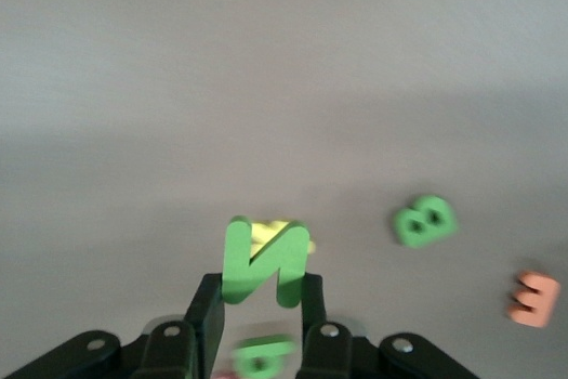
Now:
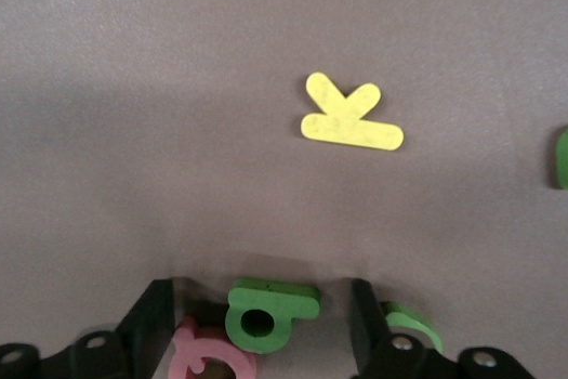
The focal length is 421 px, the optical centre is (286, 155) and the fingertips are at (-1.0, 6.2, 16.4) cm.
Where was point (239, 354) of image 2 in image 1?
out of view
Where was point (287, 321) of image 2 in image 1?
[274, 359]
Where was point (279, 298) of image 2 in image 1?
[268, 347]
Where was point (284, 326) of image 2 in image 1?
[273, 363]
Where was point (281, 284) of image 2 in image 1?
[268, 338]
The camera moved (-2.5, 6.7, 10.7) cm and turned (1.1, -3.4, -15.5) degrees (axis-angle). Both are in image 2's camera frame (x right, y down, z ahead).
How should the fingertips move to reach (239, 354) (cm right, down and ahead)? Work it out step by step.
Same point in image 1: out of view, so can't triangulate
Depth: about 15.0 cm
Right of the camera = (x - centre x) * depth / focal length = (239 - 286) * 15.0 / 421 = -1.7 cm
Down from the camera = (y - centre y) * depth / focal length = (354 - 155) * 15.0 / 421 = 7.1 cm
From the fingertips = (right, down, depth) - fingertips = (-1.7, 7.1, 15.0) - (-1.0, 6.2, 16.4) = (-0.7, 0.9, -1.4) cm
Is that point where the fingertips would close? yes
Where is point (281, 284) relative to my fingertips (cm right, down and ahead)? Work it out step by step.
Same point in image 1: (268, 338)
Lens distortion: small
Corrected for the turn = (268, 338) rotated by (-1.1, 3.4, 15.5) degrees = (243, 339)
Parallax in y = 339 - 284 = 55 px
Pixels from centre = 339 - 155 = 184 px
Depth = (focal length * move down - pixels from centre * move ahead) / parallax = (421 * 6.7 - 184 * 10.7) / 55 = (2820.7 - 1968.8) / 55 = 851.9 / 55 = 15.5 cm
Right of the camera = (x - centre x) * depth / focal length = (281 - 286) * 15.5 / 421 = -0.2 cm
Down from the camera = (y - centre y) * depth / focal length = (284 - 155) * 15.5 / 421 = 4.7 cm
From the fingertips = (right, down, depth) - fingertips = (-0.2, 4.7, 15.5) - (-1.0, 6.2, 16.4) = (0.8, -1.5, -0.9) cm
Is that point where the fingertips would close? maybe
